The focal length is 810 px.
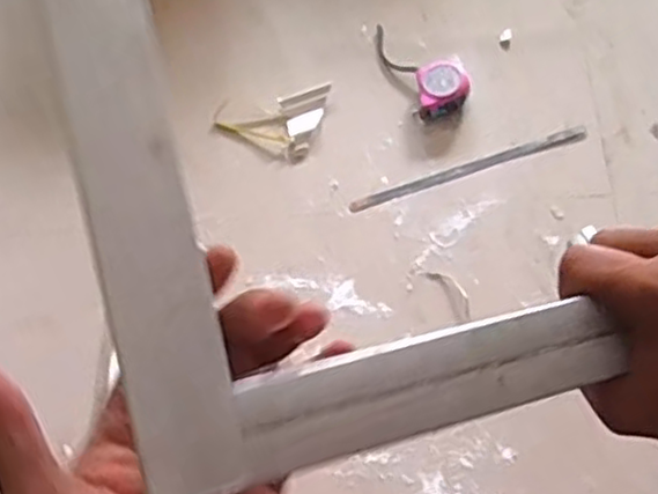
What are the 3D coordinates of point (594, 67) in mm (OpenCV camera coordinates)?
(357, -238, 1054)

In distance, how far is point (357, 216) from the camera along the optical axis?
0.99 metres

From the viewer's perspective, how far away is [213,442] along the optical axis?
10.83 inches

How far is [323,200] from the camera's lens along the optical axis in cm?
101.2

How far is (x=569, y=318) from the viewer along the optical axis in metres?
0.31

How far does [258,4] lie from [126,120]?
0.95 meters

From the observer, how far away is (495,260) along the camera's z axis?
0.94 m

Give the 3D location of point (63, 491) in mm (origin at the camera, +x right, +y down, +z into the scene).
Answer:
(-87, 81, 278)

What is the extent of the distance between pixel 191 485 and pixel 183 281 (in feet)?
0.22

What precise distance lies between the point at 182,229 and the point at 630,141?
834mm

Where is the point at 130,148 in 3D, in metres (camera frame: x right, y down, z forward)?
(-0.066, -0.033, 0.286)

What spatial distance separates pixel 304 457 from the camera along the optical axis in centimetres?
28.3

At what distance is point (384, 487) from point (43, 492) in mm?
595

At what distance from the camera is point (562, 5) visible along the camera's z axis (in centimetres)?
110.5

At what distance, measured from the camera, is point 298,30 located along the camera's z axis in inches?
45.53

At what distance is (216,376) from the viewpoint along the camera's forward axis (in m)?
0.28
